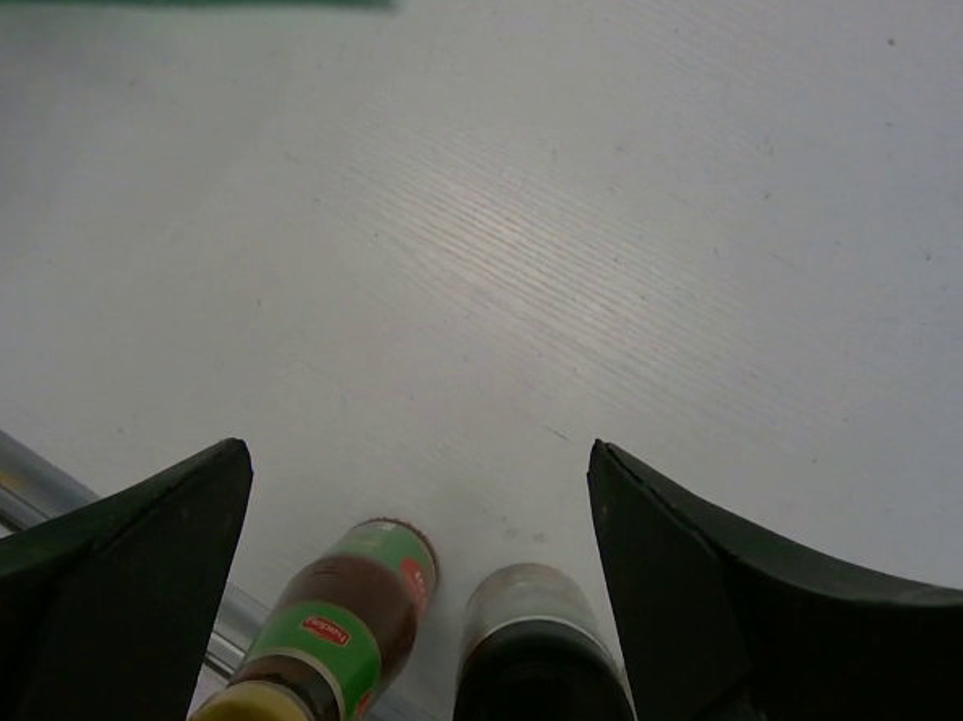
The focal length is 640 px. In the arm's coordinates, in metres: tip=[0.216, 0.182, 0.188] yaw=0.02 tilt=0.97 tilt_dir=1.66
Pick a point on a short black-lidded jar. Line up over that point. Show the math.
Short black-lidded jar: at (543, 699)
Where the gripper would land: (465, 443)
Gap right in the image ≈ 0.033 m
Gap up in the image ≈ -0.083 m
Image right, in the arm's axes = (cos(yaw), sin(yaw)) = (cos(0.02), sin(0.02)) = (1.000, 0.020)
Image up, in the arm's axes = (-sin(yaw), cos(yaw)) = (-0.020, 1.000)
Move = gap right · image right + gap up · image up = 0.033 · (1.000, 0.020) + (-0.083) · (-0.020, 1.000) = (0.035, -0.082) m
New position = tip + move = (0.216, 0.182) + (0.035, -0.082) = (0.251, 0.100) m
Length of the move = √(0.035² + (-0.082)²) = 0.089 m
Lined up before moving (within 0.02 m)? 0.089 ≥ 0.02, so no
